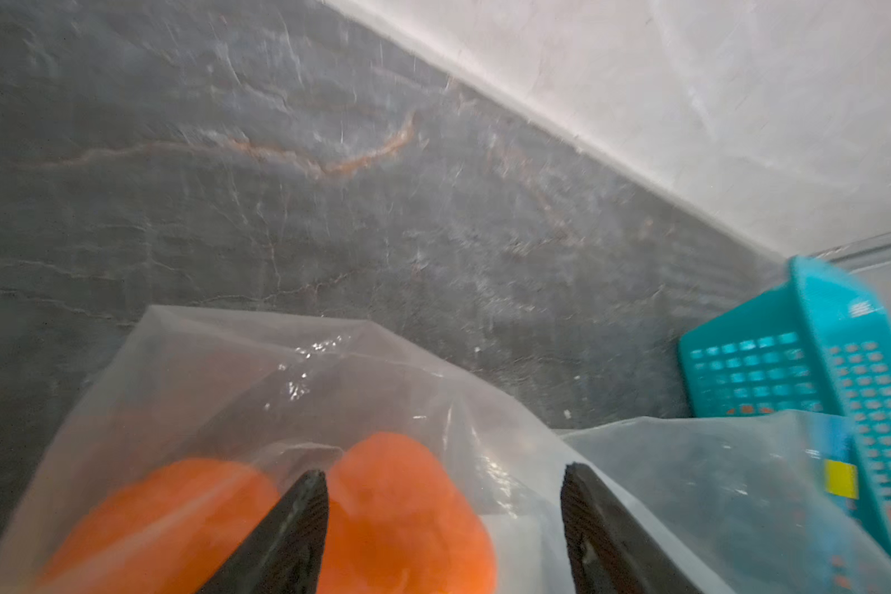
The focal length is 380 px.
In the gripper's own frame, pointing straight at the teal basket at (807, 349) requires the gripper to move down.
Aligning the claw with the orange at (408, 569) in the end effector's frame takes 12 mm to the left and 45 mm down.
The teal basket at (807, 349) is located 284 mm from the end effector's fingertips.
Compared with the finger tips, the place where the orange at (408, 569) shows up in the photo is lower.
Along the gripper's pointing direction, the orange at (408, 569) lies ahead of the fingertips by 7 mm.
